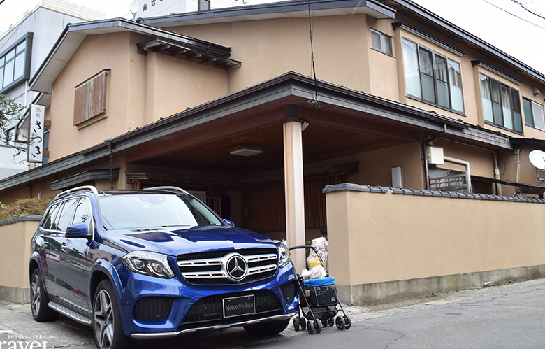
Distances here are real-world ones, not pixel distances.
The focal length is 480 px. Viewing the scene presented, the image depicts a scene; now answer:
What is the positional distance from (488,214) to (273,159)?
568 centimetres

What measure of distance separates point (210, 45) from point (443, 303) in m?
10.1

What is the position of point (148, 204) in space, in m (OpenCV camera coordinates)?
(-1.60, 0.39, 6.24)

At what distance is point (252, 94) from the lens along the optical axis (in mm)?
8752

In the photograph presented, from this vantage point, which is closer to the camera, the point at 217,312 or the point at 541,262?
the point at 217,312

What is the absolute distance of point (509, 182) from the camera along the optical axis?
553 inches

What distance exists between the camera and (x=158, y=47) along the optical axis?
14011 millimetres

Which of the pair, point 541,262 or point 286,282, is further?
point 541,262

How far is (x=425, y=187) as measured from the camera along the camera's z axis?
11660 millimetres

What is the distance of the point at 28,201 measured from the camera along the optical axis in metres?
14.7

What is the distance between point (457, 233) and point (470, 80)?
761 centimetres

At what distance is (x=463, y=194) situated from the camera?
10.1 meters

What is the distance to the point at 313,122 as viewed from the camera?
9.11 meters

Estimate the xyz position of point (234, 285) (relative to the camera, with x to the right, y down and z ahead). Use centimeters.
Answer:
(-39, 113, 490)

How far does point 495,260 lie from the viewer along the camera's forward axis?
420 inches

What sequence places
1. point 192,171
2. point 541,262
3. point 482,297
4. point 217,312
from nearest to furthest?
point 217,312, point 482,297, point 541,262, point 192,171

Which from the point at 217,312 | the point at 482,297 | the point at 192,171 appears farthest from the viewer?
the point at 192,171

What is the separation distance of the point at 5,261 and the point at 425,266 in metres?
8.49

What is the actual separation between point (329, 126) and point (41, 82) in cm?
1374

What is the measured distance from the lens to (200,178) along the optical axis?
14549 mm

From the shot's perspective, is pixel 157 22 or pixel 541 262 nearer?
pixel 541 262

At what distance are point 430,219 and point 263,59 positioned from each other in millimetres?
7363

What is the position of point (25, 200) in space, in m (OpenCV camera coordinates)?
(-7.57, 0.79, 14.76)
